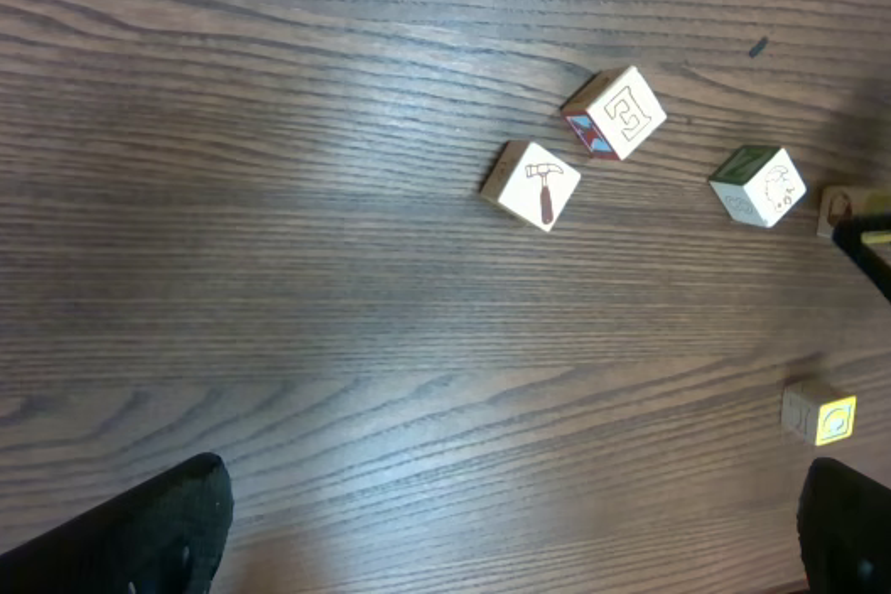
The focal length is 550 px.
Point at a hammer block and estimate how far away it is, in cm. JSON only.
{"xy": [530, 183], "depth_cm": 24.0}
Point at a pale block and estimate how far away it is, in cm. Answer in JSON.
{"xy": [760, 186], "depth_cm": 27.8}
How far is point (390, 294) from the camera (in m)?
0.265
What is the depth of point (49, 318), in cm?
22.2
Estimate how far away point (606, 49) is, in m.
0.266
